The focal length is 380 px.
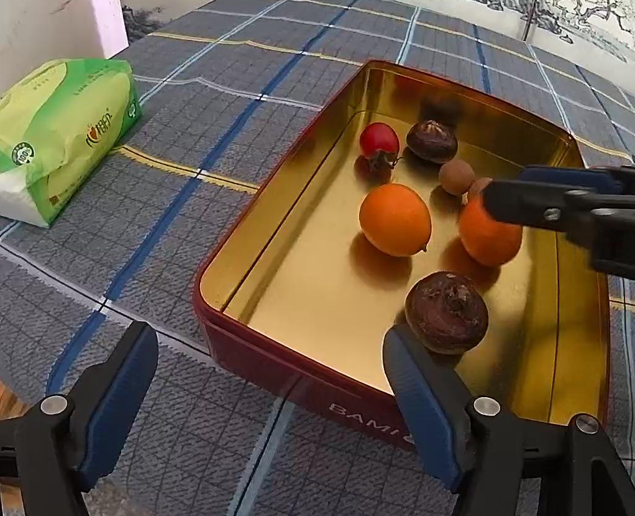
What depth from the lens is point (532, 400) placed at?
0.167m

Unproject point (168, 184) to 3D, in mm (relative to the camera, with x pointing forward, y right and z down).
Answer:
(231, -96, -47)

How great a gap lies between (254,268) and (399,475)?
0.409 feet

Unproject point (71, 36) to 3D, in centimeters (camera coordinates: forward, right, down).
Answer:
(71.5, -62.7, -57.2)

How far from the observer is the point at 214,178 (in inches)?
9.36

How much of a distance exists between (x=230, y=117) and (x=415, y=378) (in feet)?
0.832

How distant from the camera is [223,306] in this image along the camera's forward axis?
0.178 metres

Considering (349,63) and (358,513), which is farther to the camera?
(349,63)

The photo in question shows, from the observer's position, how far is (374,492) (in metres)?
0.138

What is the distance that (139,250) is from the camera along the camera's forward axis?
0.649 feet

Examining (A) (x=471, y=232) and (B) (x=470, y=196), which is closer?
(A) (x=471, y=232)

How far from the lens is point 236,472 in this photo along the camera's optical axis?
0.454 ft

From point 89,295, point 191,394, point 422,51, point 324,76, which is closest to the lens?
point 191,394

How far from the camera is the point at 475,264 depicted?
0.711 ft

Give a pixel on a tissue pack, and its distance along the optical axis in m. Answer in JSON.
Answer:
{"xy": [50, 142], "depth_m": 0.184}

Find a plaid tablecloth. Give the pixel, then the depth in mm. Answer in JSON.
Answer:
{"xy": [205, 104], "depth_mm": 289}

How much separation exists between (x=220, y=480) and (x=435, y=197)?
210 millimetres

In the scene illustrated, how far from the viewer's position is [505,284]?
0.210m

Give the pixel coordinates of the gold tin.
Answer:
[268,235]

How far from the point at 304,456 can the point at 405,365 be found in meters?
0.076
